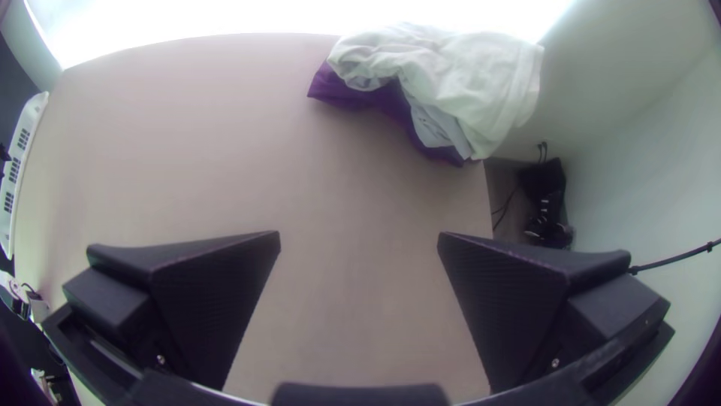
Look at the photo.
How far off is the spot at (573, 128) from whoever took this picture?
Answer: 93.7 centimeters
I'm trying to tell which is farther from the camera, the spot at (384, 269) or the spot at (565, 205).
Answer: the spot at (565, 205)
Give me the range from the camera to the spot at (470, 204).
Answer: 38.0 centimeters
